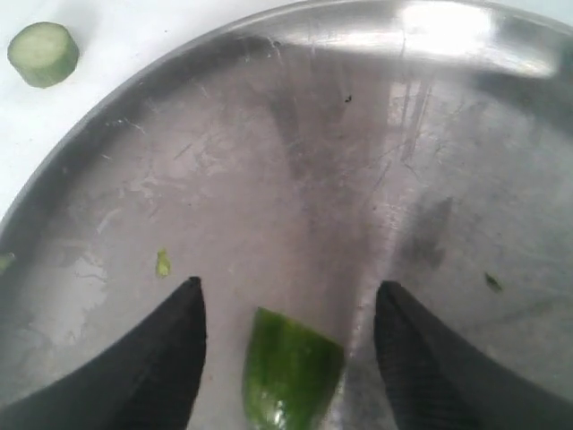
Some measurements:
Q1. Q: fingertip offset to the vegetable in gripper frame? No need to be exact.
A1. That's 0cm right, 2cm down and 0cm forward.

